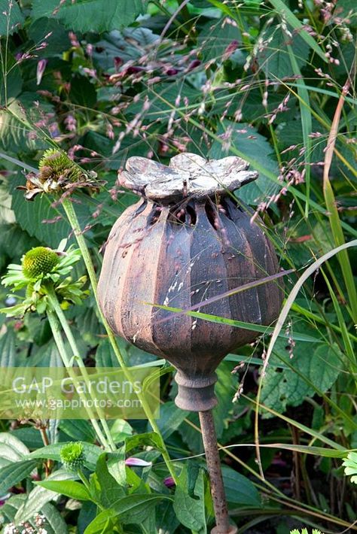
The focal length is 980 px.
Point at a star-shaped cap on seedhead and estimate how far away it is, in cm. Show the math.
Pixel: (185, 177)
Edge pixels: (119, 179), (256, 174)
Span in the image = √((256 − 119)² + (179 − 174)²) = 137 px
Physical span ≈ 11.5 cm
Depth = focal length × physical span ÷ span in the image = 980 × 11.5 ÷ 137 = 82.3 cm
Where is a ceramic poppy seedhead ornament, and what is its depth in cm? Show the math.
Pixel: (189, 268)
Edge pixels: (184, 153), (193, 410)
Span in the image = √((193 − 184)² + (410 − 153)²) = 257 px
Physical span ≈ 21.1 cm
Depth = focal length × physical span ÷ span in the image = 980 × 21.1 ÷ 257 = 80.5 cm
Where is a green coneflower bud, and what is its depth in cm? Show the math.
Pixel: (58, 167)
Edge pixels: (40, 160), (81, 175)
Span in the image = √((81 − 40)² + (175 − 160)²) = 44 px
Physical span ≈ 4.0 cm
Depth = focal length × physical span ÷ span in the image = 980 × 4.0 ÷ 44 = 89.1 cm
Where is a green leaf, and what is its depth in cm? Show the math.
Pixel: (252, 155)
Edge pixels: (228, 120), (269, 195)
Span in the image = √((269 − 228)² + (195 − 120)²) = 85 px
Physical span ≈ 8.9 cm
Depth = focal length × physical span ÷ span in the image = 980 × 8.9 ÷ 85 = 102.6 cm
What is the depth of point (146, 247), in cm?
80.0
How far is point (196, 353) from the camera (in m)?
0.810
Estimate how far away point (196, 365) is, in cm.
83.4
